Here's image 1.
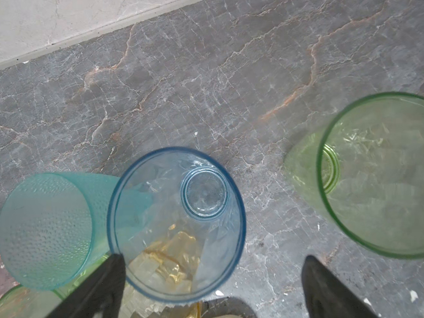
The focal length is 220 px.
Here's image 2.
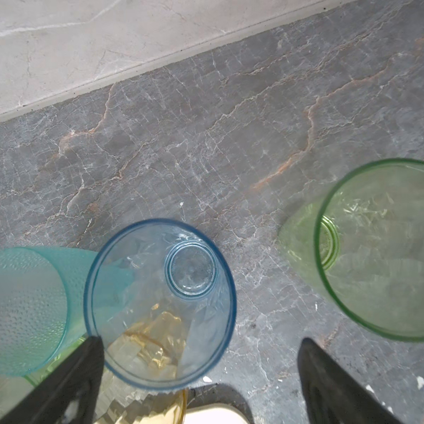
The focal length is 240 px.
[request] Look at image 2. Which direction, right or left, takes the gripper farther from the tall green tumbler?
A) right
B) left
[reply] A
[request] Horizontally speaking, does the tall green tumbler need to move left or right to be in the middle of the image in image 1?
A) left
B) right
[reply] B
